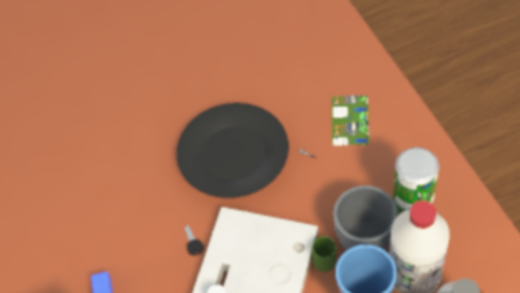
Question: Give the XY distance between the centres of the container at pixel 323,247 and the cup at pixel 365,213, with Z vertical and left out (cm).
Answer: 6.2

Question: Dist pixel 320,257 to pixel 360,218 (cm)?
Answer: 9.6

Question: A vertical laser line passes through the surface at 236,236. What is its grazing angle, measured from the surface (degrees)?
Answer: 90

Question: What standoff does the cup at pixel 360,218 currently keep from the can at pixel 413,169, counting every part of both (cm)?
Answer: 0.7

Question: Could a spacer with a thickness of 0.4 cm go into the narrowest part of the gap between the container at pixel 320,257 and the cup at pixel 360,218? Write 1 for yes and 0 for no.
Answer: 1

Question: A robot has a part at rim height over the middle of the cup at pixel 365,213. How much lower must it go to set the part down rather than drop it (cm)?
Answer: 7.3

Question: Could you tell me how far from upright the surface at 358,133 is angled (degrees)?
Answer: 90

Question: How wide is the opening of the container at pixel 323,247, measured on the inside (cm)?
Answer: 2.9

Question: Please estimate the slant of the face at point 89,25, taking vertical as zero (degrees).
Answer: 90

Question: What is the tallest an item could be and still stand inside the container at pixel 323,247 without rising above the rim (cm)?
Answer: 4.0

